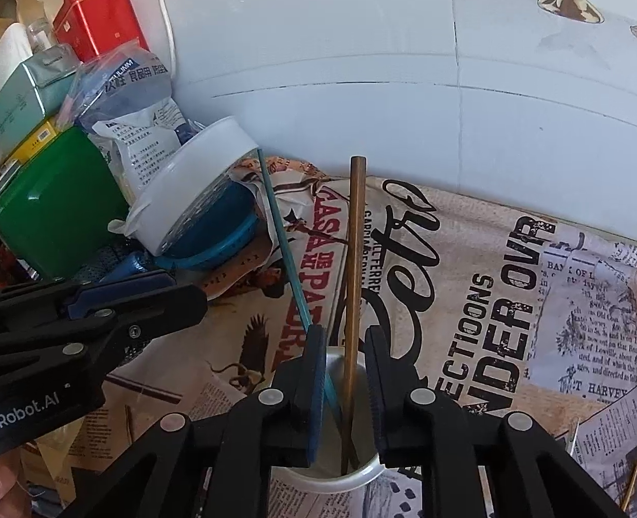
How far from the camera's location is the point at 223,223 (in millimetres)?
364

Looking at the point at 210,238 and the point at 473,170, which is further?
the point at 210,238

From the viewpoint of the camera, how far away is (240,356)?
31.1 centimetres

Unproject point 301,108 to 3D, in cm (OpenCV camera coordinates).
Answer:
(-2.2, -17.3, 33.7)

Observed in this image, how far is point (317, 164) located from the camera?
39.1cm

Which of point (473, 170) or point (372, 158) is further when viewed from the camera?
point (372, 158)

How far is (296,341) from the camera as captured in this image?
307 mm

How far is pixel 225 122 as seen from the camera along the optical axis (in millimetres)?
307

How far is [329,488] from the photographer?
138 mm

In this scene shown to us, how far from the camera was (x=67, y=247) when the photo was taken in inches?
12.89

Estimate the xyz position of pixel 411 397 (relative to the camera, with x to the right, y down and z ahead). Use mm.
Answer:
(23, 36, 74)

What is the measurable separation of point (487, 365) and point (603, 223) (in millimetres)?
198

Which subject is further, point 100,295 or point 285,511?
point 285,511

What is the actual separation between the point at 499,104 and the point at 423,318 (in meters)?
0.211

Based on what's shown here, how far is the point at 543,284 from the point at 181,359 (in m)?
0.402

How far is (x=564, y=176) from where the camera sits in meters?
0.228

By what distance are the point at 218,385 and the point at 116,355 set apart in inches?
9.31
